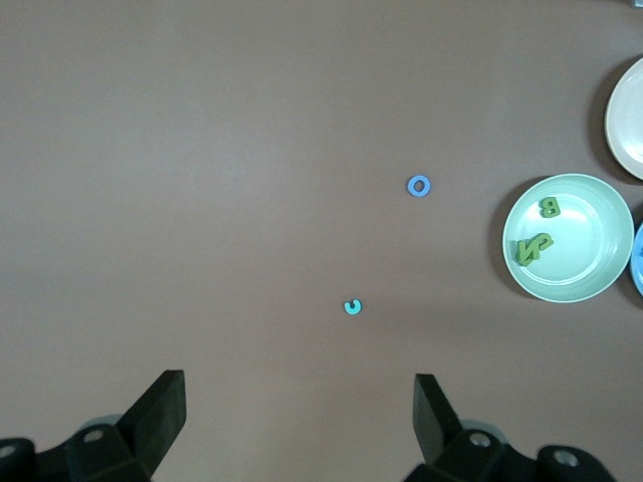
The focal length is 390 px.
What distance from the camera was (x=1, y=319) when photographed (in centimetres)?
64.0

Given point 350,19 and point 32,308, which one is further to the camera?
point 32,308

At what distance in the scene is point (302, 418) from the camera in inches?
25.61

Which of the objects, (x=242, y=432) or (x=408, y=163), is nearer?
(x=408, y=163)

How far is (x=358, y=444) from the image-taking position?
0.654 meters

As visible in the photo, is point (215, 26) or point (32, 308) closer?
point (215, 26)

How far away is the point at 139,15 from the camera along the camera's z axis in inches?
23.16

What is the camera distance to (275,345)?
0.638 m

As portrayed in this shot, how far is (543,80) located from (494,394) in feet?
1.656

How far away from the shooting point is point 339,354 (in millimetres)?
638

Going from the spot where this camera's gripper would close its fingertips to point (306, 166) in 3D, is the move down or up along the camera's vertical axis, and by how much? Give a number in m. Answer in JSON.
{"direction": "up", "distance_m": 0.186}

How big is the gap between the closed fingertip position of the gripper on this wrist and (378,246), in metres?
0.469

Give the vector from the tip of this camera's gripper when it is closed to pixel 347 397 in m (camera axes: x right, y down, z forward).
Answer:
(0.048, 0.190, 0.481)

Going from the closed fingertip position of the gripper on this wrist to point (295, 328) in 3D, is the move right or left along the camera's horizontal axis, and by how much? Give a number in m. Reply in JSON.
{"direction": "left", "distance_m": 0.037}

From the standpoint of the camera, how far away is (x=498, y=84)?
592mm

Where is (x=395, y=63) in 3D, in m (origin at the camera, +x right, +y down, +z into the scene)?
(0.108, -0.277, 0.591)

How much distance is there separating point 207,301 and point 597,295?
631mm

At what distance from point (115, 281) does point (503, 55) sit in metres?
0.708

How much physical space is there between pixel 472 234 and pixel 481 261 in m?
0.046

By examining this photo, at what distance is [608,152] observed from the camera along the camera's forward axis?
600mm

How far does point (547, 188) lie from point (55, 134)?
0.770m

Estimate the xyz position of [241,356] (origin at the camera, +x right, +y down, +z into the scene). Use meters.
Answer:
(-0.137, 0.184, 0.641)

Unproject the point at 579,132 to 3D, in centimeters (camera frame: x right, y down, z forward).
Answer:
(39.4, -17.6, 59.8)

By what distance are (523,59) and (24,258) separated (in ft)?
2.788

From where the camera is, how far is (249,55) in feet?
1.943
